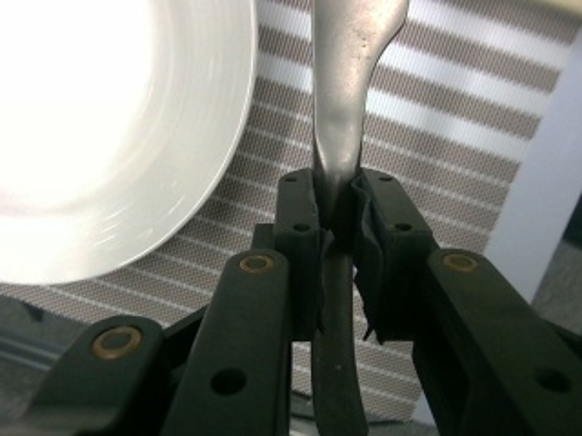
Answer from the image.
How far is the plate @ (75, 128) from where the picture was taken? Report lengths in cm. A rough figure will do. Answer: 19
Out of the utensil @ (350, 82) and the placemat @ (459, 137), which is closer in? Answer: utensil
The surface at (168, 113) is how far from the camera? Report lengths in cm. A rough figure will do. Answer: 18
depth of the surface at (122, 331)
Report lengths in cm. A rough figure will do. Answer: 6
